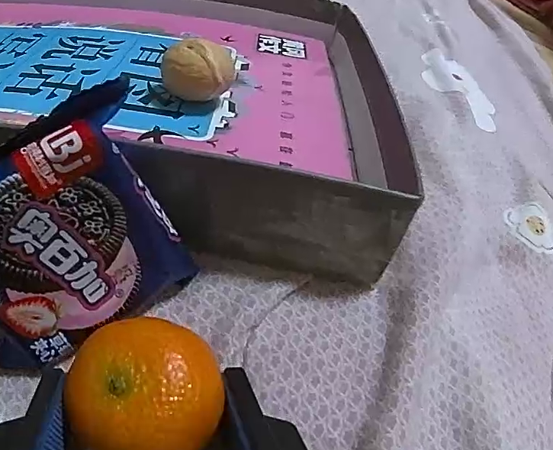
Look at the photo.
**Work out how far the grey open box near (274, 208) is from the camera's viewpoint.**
~142 mm

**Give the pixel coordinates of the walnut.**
(199, 69)

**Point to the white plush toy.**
I don't see any white plush toy in this image.

